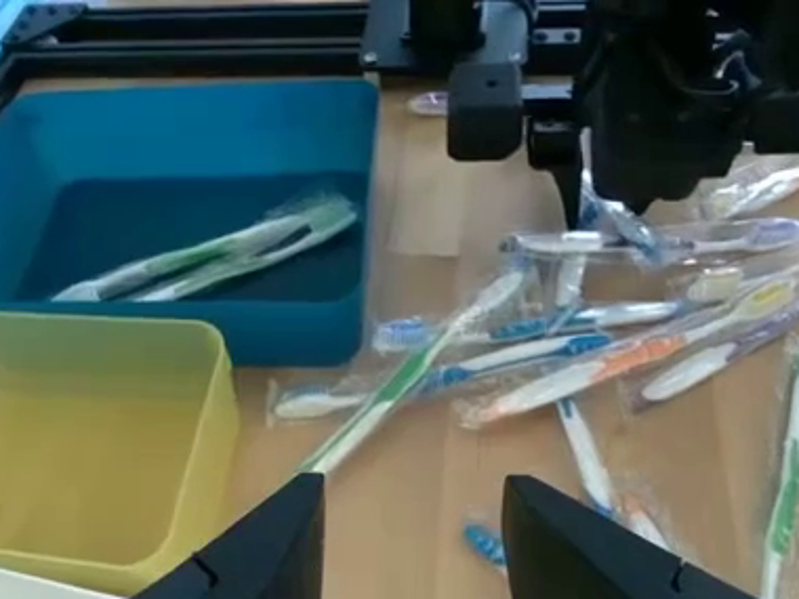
Prompt: Which direction and how far sideways to align the fingertips with the toothbrush at <495, 295>?
1) 0.069 metres to the left
2) 0.069 metres to the right
Response: 2

Prompt: How far does the yellow bin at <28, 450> sit to either side of the jaws?
1) 0.193 metres to the left
2) 0.193 metres to the right
Response: 1

Prompt: how much further does the gripper need to advance to be level with the yellow bin
1) 0.155 metres
2) 0.658 metres
3) 0.406 metres
4) 0.251 metres
Response: 4

Prompt: How far should the end effector advance along its axis to be level with the toothbrush at <495, 295>?
1) 0.583 metres
2) 0.274 metres
3) 0.128 metres
Response: 2

